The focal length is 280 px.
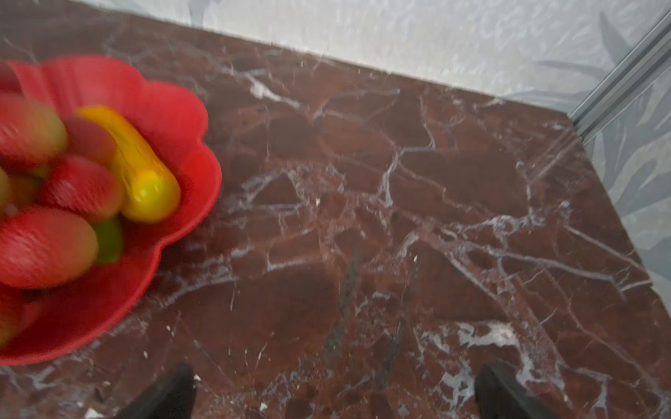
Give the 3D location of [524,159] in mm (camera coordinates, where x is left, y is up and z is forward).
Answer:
(-236, 58, 358)

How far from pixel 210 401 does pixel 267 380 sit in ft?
0.12

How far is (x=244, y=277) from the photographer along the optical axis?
8.84 inches

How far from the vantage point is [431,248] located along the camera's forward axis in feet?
0.88

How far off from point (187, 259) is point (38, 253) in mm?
95

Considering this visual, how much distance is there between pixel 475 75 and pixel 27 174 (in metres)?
0.50

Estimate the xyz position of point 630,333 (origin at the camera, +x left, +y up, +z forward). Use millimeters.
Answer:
(-261, -103, 253)

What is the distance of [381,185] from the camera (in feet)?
0.98

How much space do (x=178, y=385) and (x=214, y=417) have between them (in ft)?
0.40

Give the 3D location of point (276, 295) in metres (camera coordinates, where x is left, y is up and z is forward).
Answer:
(0.046, -0.063, 0.221)

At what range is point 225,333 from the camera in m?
0.20

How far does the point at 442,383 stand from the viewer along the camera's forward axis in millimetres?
207

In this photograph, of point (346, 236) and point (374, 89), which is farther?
point (374, 89)

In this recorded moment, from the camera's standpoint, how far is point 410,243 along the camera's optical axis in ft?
0.87

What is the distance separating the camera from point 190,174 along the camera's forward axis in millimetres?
231

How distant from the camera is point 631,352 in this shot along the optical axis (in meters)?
0.24

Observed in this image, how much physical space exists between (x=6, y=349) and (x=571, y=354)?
37.4 centimetres

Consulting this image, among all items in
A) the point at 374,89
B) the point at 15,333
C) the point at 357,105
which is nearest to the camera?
the point at 15,333

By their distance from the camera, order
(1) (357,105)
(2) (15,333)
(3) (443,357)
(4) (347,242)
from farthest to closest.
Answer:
(1) (357,105) → (4) (347,242) → (3) (443,357) → (2) (15,333)

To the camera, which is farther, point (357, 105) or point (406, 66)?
point (406, 66)

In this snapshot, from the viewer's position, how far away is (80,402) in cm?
16.9

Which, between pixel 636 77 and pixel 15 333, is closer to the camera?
pixel 15 333

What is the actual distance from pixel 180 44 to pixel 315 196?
28.0 centimetres
